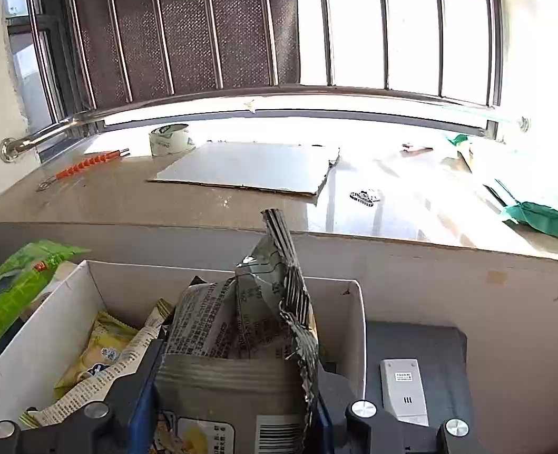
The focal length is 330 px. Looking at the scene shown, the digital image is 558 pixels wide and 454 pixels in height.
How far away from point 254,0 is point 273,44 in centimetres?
11.2

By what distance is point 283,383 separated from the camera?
3.23 inches

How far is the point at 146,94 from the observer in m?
0.74

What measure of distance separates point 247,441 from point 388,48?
735mm

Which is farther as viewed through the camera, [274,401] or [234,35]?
[234,35]

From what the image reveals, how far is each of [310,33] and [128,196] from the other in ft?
1.71

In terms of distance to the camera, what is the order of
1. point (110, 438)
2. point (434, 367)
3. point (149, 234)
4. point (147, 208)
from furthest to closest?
point (147, 208) → point (149, 234) → point (434, 367) → point (110, 438)

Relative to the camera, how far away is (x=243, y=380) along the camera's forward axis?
0.08 m

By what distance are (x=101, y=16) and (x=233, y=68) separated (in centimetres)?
39.4

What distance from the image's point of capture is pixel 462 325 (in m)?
0.37

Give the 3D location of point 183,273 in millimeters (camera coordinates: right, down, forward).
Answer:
(-90, 44, 297)

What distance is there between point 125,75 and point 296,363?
86.5cm

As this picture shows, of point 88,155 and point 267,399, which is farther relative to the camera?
point 88,155

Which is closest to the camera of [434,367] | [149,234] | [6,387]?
[6,387]

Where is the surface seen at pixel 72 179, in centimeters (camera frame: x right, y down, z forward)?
(-41.2, -10.9, 55.9)

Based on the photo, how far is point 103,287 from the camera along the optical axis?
12.62 inches

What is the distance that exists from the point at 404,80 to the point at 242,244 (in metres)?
0.55

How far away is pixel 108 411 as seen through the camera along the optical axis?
6.5cm

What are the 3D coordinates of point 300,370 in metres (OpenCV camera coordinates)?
(0.007, 0.040, 0.084)

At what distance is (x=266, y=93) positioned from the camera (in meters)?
0.70

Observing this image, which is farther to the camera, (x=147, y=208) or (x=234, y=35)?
(x=234, y=35)

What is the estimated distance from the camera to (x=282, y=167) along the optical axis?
500 millimetres

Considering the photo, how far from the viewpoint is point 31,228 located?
16.31 inches
